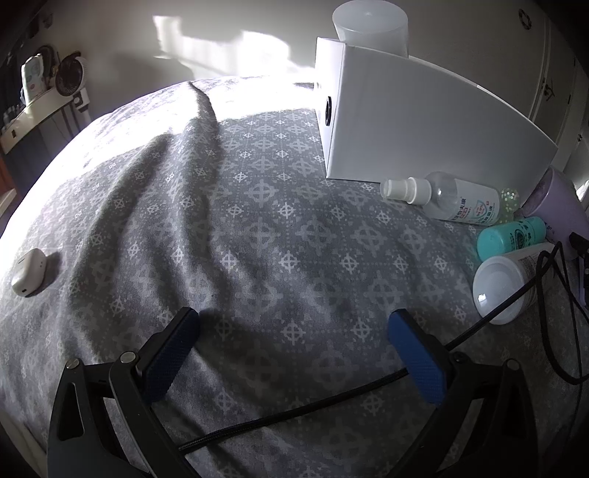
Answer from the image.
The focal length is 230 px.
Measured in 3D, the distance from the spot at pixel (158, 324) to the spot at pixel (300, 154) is 20 cm.
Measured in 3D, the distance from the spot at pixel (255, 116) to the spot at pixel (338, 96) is 18 cm.
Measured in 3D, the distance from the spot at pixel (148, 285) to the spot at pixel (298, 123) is 26 cm.
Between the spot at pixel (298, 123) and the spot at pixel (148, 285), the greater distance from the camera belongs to the spot at pixel (298, 123).
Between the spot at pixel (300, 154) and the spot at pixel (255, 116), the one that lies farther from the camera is the spot at pixel (255, 116).
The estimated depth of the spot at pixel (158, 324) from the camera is 11 cm.
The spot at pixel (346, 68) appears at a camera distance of 12 cm.
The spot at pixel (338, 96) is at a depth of 14 cm.
